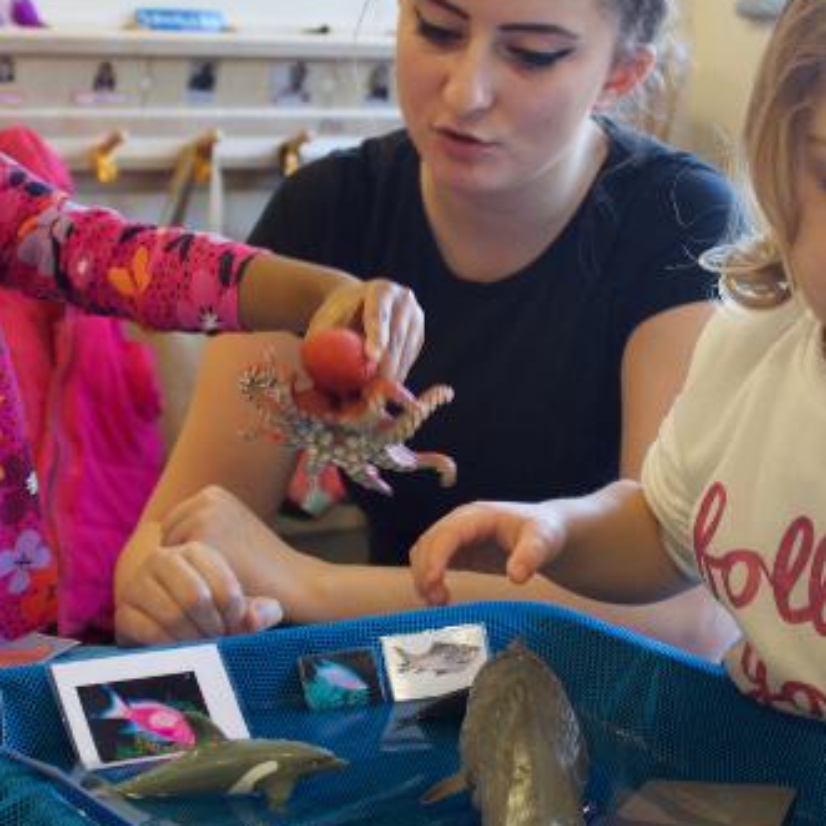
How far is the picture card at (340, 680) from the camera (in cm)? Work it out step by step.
Opposite edges: (299, 681), (382, 681)
Actual span ≈ 4.5 cm
Apparent span = 382 − 299 = 83 px
Focal length ≈ 1800 px
Depth = focal length × actual span ÷ apparent span = 1800 × 4.5 ÷ 83 = 97.6 cm
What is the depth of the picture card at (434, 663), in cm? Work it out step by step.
Opposite edges: (383, 672), (488, 655)
Actual span ≈ 5.9 cm
Apparent span = √((488 − 383)² + (672 − 655)²) = 106 px
Depth = focal length × actual span ÷ apparent span = 1800 × 5.9 ÷ 106 = 100.2 cm
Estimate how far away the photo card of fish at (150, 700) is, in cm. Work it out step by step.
Opposite edges: (63, 722), (231, 681)
Actual span ≈ 8.9 cm
Apparent span = √((231 − 63)² + (722 − 681)²) = 173 px
Depth = focal length × actual span ÷ apparent span = 1800 × 8.9 ÷ 173 = 92.6 cm
